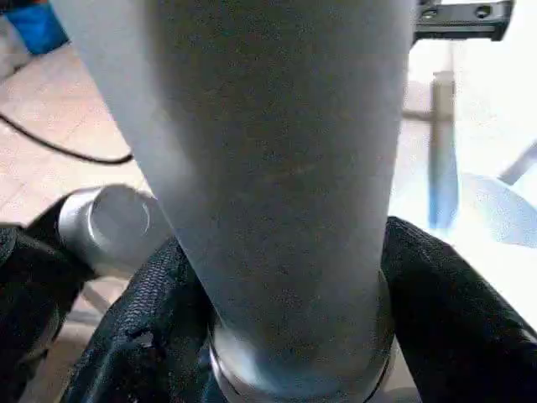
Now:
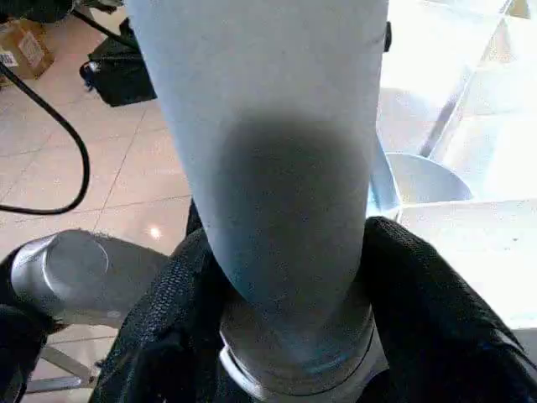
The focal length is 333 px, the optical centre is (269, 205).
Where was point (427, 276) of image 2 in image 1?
on the gripper
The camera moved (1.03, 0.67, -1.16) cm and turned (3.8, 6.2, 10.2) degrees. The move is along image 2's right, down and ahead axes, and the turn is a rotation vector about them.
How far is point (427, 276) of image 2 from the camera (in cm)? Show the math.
Match in image 1: it moves with the camera, so can't triangulate
Depth by eye: about 7.3 cm
